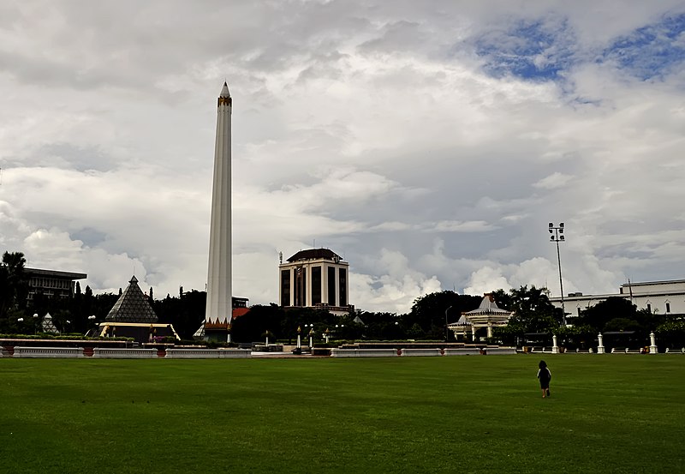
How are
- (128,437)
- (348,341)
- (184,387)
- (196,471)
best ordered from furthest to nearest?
(348,341)
(184,387)
(128,437)
(196,471)

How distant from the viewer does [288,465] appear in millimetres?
11750

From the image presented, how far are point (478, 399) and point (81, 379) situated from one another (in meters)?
16.5

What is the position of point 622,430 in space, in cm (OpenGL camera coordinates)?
(654, -453, -1539)

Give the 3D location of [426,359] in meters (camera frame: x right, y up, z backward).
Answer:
(6.82, -9.90, -53.19)

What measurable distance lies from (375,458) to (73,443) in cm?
608

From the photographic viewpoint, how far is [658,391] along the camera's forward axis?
24.7m

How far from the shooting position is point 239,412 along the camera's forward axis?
1795 centimetres

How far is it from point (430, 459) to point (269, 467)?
3.01 m

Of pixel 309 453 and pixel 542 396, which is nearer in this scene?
pixel 309 453

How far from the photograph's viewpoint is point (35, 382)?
25391 millimetres

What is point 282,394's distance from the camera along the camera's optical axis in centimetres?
2297

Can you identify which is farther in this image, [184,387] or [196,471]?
[184,387]

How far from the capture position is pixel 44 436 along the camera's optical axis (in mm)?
13781

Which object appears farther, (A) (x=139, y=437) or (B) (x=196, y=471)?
(A) (x=139, y=437)

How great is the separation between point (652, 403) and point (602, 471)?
10.6 metres

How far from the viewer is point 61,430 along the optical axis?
47.8 feet

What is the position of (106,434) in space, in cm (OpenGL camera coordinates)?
(-510, -426, -1423)

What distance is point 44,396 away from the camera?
20766mm

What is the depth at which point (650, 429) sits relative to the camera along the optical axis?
15570mm

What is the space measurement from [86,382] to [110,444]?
45.9 feet

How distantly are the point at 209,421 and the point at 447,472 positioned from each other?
7165 millimetres

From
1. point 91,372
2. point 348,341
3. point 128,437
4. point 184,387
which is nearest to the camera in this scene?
point 128,437
